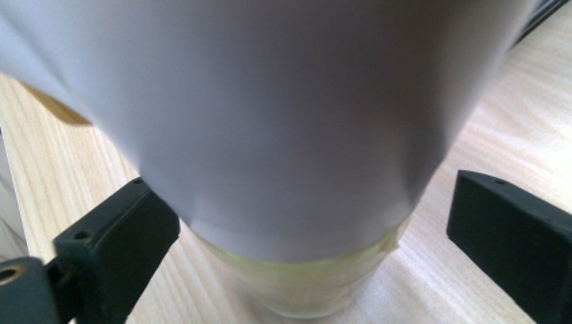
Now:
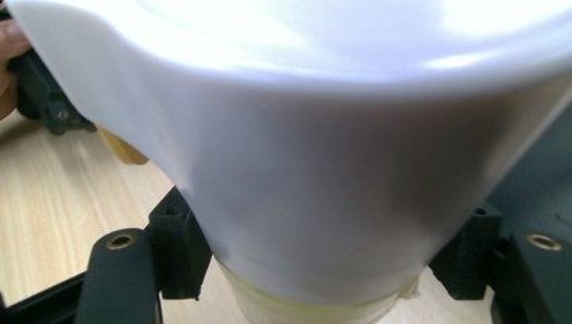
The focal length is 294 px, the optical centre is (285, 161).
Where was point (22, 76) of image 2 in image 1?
out of view
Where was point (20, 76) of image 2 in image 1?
out of view
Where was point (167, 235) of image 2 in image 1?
on the gripper
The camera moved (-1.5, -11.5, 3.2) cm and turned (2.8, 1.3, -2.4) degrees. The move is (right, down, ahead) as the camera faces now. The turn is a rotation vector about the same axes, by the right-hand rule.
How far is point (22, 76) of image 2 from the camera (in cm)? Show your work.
Same point in image 1: out of view, so can't triangulate
Estimated depth ≈ 22.0 cm
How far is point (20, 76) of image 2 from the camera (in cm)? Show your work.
Same point in image 1: out of view, so can't triangulate
Estimated depth ≈ 22.1 cm
